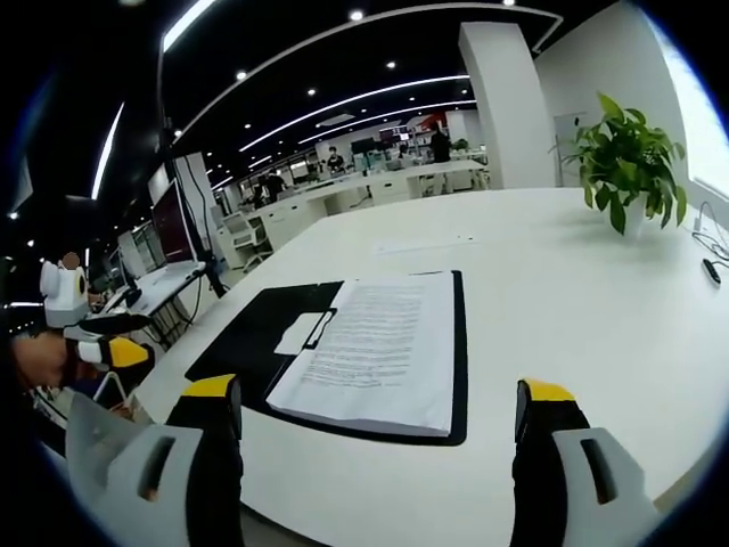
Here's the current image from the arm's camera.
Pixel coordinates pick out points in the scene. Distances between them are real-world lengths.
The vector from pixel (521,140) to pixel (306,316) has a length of 2.78 meters.
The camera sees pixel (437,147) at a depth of 3.92 meters.
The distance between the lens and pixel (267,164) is 5.24 meters.
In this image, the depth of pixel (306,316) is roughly 0.42 meters.
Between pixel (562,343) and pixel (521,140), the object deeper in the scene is pixel (521,140).
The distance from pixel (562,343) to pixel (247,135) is 6.21 meters.
